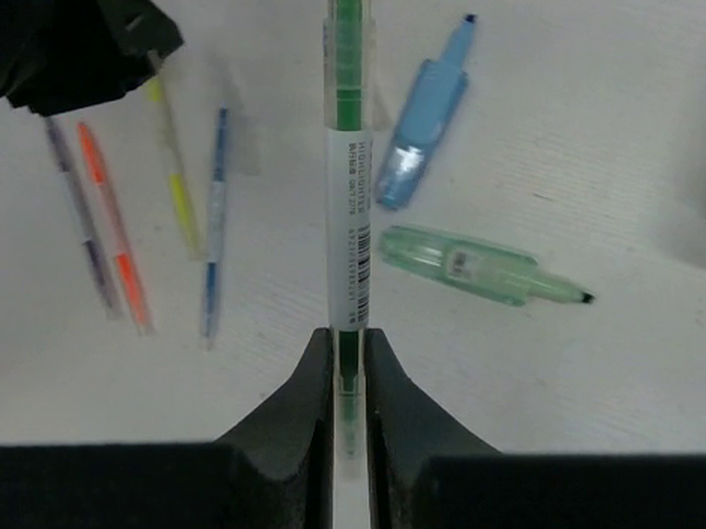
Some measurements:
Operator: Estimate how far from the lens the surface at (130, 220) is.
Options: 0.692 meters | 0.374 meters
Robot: 0.374 meters
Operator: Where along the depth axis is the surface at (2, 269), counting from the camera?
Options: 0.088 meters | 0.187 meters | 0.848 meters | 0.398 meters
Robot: 0.398 meters
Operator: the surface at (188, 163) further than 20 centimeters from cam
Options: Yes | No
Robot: Yes
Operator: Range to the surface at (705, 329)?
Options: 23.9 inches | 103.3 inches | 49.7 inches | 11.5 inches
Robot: 11.5 inches
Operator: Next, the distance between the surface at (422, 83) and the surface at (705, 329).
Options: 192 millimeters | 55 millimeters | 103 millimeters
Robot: 192 millimeters
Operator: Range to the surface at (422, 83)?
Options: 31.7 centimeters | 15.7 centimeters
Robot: 31.7 centimeters
